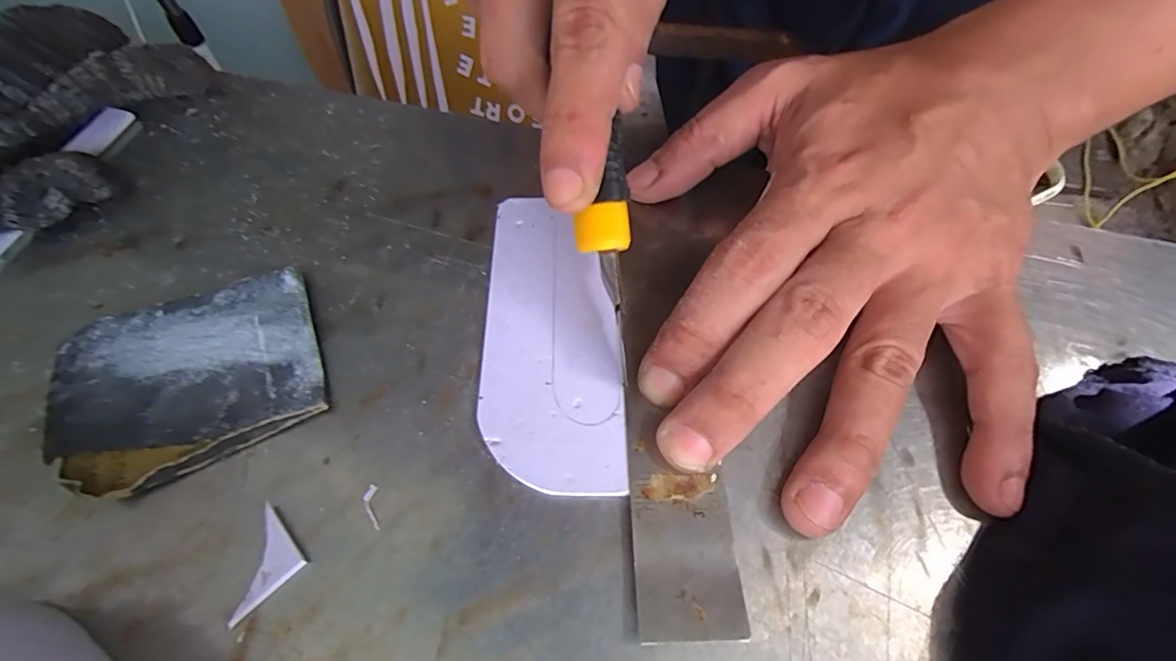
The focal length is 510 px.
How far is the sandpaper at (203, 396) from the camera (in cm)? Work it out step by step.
Endpoints: (42, 440), (323, 360)
Real size: about 8.7 cm
Apparent size = sqrt((323 - 42)^2 + (440 - 360)^2) = 292 px
Distance from the camera = focal length * real size / apparent size = 510 * 8.7 / 292 = 15.2 cm
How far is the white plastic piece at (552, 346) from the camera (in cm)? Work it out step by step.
Endpoints: (539, 197), (552, 495)
Real size: about 9.5 cm
Apparent size = sqrt((552 - 539)^2 + (495 - 197)^2) = 298 px
Distance from the camera = focal length * real size / apparent size = 510 * 9.5 / 298 = 16.3 cm
